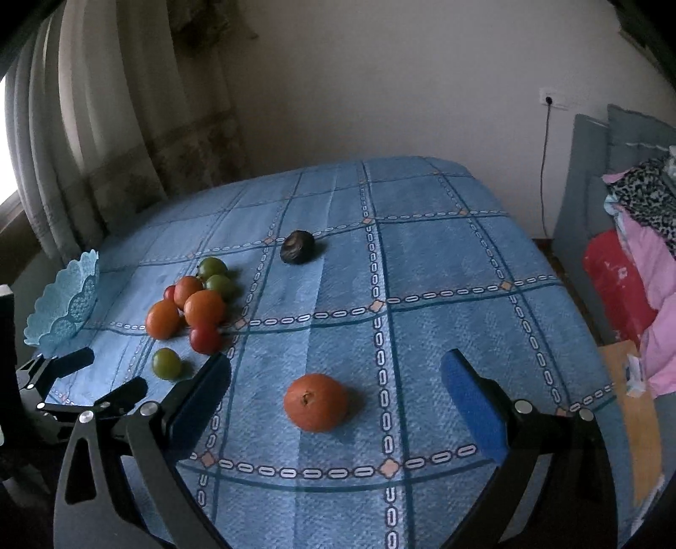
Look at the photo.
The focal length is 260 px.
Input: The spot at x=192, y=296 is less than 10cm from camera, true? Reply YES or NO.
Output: NO
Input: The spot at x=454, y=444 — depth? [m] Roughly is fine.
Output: 0.12m
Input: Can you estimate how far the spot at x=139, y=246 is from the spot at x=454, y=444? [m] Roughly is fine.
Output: 0.54m
